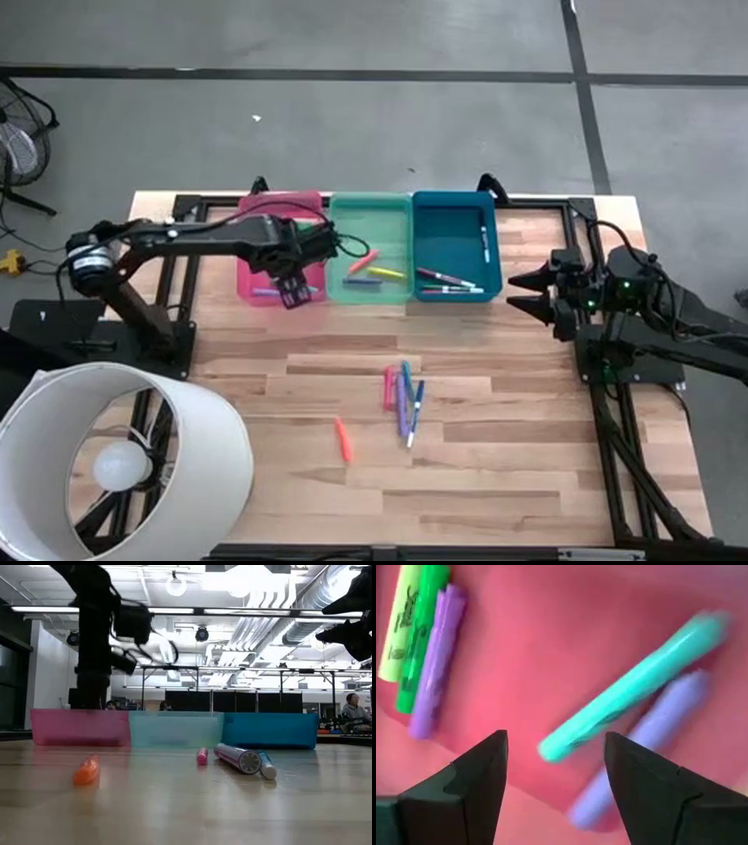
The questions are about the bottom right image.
How far sideways must you move the gripper to be aligned with the teal marker @ (632, 683), in centimeters?

4.3 cm to the right

Report the distance the teal marker @ (632, 683) lies ahead of the fingertips along the gripper's heading. (in centimeters)

approximately 4.7 cm

